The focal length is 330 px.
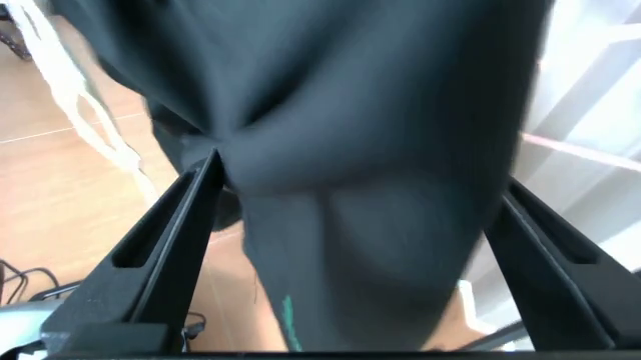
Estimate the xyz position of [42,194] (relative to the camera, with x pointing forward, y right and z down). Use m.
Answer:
(1.139, -0.997, 0.055)

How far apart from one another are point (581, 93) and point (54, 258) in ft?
4.943

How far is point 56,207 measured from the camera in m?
1.123

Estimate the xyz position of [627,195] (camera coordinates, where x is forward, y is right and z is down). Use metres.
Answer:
(0.640, 0.623, 0.033)

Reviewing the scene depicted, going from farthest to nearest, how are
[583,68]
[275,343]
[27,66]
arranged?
[27,66] > [275,343] > [583,68]

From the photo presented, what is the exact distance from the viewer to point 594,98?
0.628 metres

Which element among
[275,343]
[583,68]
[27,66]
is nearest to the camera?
[583,68]

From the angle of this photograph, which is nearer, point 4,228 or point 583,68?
point 583,68

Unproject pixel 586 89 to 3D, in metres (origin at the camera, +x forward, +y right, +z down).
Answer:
(0.636, 0.536, -0.180)

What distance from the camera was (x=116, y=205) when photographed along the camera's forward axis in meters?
1.182

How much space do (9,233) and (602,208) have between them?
5.517 ft

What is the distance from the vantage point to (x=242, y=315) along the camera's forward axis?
1.084m

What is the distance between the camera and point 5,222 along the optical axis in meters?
1.060

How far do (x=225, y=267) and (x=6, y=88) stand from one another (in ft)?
4.273

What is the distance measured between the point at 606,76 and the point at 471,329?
913 mm

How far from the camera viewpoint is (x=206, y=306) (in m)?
1.085

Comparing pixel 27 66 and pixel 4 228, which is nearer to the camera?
pixel 4 228

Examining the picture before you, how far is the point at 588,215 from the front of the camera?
72.7 cm

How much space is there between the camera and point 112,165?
127.4 centimetres

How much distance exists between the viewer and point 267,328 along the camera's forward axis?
1069 millimetres

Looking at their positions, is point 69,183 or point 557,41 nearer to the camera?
point 557,41

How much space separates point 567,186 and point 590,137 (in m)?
0.142

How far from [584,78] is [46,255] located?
1.534m
